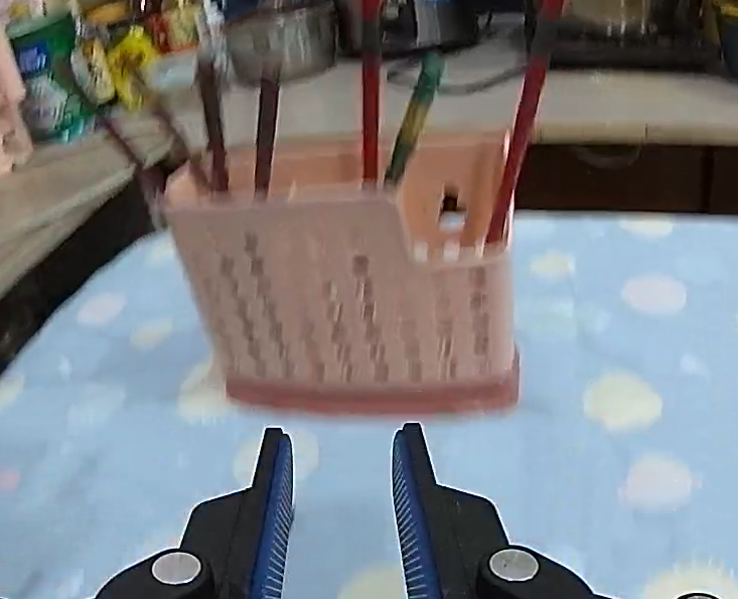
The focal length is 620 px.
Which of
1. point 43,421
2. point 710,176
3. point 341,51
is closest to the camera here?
point 43,421

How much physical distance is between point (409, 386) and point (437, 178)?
118mm

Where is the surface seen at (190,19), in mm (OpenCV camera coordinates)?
(-334, -532, 1067)

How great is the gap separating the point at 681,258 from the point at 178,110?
738 mm

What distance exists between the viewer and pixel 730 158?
71.7 centimetres

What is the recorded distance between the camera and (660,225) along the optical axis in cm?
49.8

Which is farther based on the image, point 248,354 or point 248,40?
point 248,40

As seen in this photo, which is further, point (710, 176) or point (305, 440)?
point (710, 176)

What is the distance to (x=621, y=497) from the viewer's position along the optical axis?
288 mm

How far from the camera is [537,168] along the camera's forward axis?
0.766 m

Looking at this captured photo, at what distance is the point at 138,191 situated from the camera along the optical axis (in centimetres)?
77.3

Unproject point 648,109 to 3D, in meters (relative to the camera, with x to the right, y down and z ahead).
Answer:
(0.330, -0.222, 0.657)

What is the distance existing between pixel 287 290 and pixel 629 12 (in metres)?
0.696

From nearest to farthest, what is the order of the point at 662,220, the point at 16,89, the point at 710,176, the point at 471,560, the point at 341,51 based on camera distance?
the point at 471,560, the point at 662,220, the point at 16,89, the point at 710,176, the point at 341,51

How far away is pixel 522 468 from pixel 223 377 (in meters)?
0.215

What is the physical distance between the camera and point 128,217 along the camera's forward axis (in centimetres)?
76.5

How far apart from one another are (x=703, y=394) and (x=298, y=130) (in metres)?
0.566

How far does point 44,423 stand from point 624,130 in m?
0.623

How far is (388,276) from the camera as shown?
12.42 inches

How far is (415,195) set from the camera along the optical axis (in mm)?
352

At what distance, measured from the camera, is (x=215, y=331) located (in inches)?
14.60

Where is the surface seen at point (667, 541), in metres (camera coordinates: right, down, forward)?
(0.144, 0.116, 0.260)
